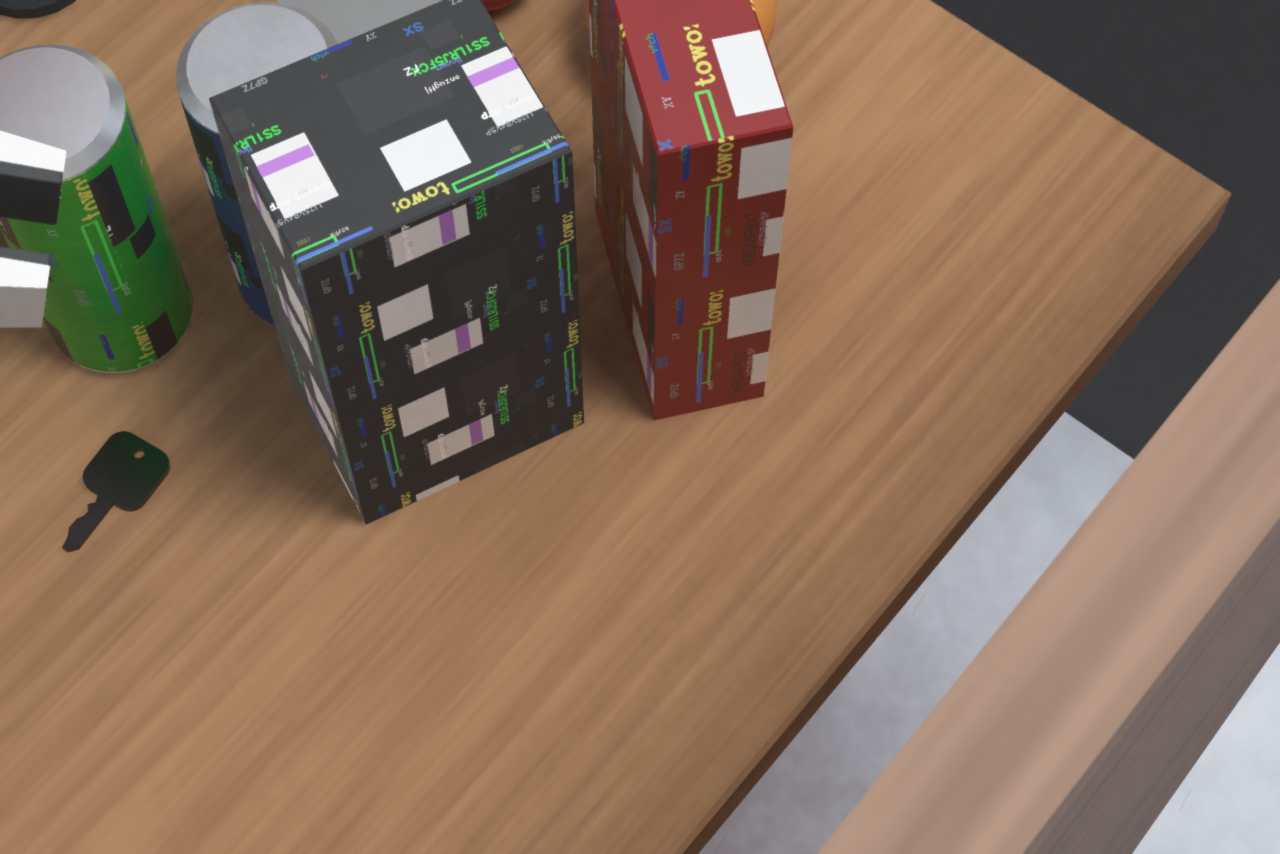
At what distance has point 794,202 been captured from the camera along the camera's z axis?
0.865m

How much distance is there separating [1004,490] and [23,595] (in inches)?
41.49

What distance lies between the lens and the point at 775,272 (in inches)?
29.46

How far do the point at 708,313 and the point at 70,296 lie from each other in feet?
0.708

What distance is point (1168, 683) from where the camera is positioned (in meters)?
0.341

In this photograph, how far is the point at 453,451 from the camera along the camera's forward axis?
791 millimetres

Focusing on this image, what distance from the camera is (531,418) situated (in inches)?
31.46

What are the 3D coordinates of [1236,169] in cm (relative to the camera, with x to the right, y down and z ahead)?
(36.2, -15.6, 139.8)

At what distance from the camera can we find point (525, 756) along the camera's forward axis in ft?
2.523

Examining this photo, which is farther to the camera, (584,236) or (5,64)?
(584,236)

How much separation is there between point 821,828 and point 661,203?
0.992m

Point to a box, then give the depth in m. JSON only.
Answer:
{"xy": [690, 191], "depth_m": 0.691}

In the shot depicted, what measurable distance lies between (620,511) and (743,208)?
0.146 m

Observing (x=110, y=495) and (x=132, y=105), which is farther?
(x=132, y=105)

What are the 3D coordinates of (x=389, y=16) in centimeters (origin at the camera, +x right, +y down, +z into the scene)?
(-8.8, -14.4, 81.0)

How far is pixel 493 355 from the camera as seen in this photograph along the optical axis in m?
0.746

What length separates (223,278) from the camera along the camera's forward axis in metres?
0.850

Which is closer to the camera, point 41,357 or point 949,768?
point 949,768
